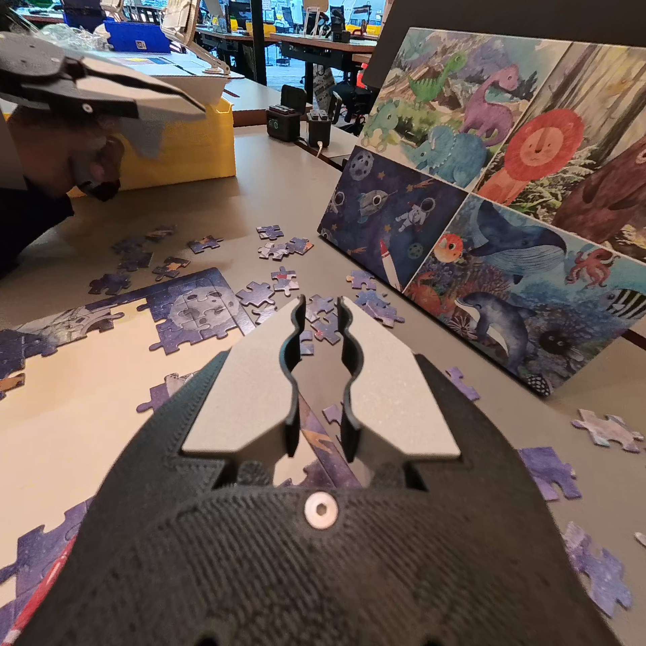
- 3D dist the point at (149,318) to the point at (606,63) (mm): 404
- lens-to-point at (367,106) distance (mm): 2467
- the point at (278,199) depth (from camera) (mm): 434
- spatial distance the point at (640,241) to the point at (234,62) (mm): 5230
